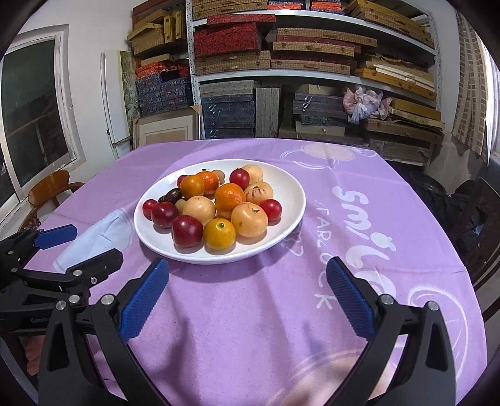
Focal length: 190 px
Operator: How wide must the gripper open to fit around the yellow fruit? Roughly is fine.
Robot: 38 mm.
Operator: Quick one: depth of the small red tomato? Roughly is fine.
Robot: 250 mm.
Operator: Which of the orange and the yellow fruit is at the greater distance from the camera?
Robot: The orange.
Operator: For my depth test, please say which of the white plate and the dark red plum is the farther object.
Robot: The white plate.
